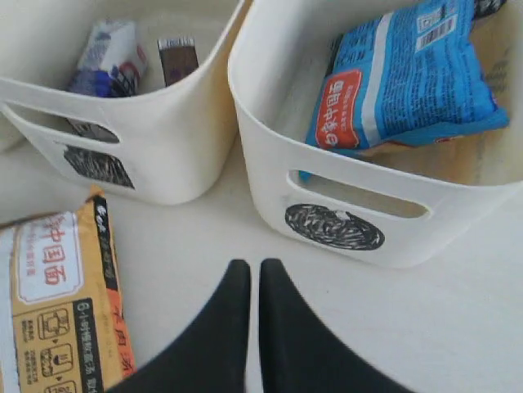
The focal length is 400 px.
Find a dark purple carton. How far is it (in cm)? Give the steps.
Position in the image: (178, 59)
Endpoints: (161, 63), (196, 56)
Size in pixels = sqrt((196 - 161)^2 + (63 - 56)^2) = 36 px
Real size: about 3.0 cm
Distance from the camera = focal length * real size / size in pixels = 400 * 3.0 / 36 = 33.3 cm
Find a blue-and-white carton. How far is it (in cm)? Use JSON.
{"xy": [110, 57], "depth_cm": 36.7}
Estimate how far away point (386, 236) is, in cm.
25.8
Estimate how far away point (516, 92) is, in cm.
25.6
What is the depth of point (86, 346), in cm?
25.3
